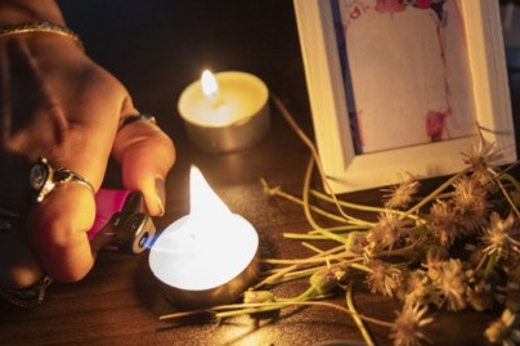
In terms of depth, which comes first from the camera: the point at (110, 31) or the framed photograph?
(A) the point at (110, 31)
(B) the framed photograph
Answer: (B) the framed photograph
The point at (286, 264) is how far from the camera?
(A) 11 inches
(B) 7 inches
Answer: (A) 11 inches
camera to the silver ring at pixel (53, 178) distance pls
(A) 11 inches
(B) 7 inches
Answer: (A) 11 inches
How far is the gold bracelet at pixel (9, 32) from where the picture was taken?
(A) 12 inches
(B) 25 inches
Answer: (A) 12 inches
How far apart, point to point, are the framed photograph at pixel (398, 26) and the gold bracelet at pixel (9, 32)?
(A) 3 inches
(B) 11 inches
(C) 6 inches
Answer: (C) 6 inches
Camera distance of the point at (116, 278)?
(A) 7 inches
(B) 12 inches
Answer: (B) 12 inches
